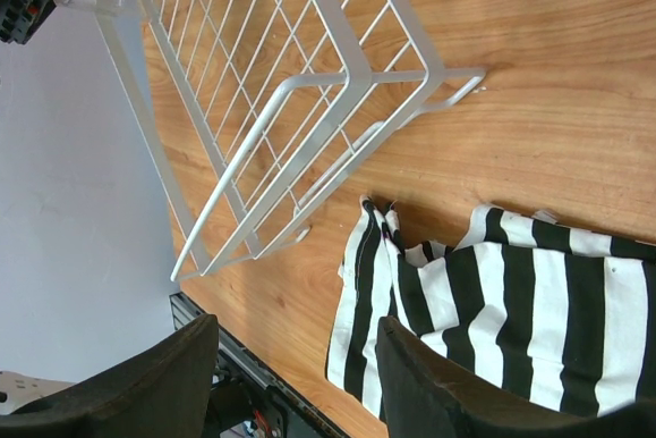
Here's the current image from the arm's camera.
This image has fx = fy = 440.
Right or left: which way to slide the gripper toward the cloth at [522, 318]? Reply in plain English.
Measured against the claw, the cloth at [522, 318] lies right.
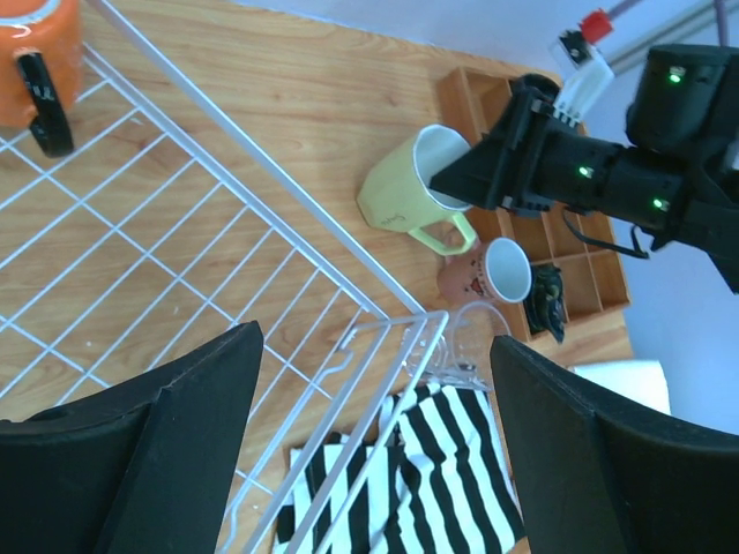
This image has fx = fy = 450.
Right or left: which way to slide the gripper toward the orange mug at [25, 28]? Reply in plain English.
Measured against the claw, the orange mug at [25, 28] lies left.
